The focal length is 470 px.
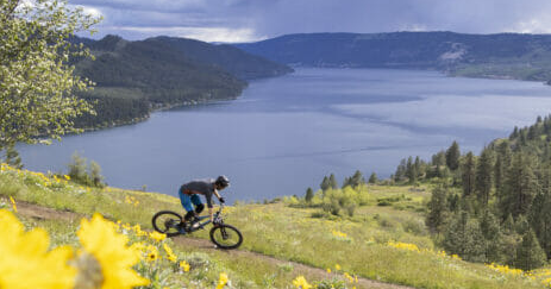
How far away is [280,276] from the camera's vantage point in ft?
36.9

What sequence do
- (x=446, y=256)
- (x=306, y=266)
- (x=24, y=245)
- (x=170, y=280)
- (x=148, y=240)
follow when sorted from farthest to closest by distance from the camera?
(x=446, y=256), (x=306, y=266), (x=148, y=240), (x=170, y=280), (x=24, y=245)

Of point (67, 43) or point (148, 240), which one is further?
point (67, 43)

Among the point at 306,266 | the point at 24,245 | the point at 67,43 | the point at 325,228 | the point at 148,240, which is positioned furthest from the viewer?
the point at 325,228

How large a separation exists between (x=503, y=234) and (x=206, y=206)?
60.9 m

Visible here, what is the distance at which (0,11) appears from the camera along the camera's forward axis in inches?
613

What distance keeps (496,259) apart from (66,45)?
53.7 metres

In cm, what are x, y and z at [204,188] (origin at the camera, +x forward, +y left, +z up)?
(1376, 198, -127)

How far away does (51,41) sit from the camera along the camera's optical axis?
17913mm

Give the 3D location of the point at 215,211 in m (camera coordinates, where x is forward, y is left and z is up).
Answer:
(14.77, 1.77, -2.06)

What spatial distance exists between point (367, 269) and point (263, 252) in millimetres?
3297

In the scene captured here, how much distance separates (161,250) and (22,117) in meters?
9.69

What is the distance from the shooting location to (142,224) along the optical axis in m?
15.4

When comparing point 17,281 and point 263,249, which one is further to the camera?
point 263,249

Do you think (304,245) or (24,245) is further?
(304,245)

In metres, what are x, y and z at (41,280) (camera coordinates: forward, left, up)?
(0.76, 0.35, -0.21)

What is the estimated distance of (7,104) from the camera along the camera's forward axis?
15932 millimetres

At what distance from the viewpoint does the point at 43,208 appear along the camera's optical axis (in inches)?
561

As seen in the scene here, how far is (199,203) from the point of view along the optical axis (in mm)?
14413

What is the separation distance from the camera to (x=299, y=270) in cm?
1293

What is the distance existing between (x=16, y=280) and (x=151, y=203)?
21919 millimetres

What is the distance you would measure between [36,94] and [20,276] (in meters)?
17.6

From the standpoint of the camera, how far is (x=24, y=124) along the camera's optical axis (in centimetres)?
1653
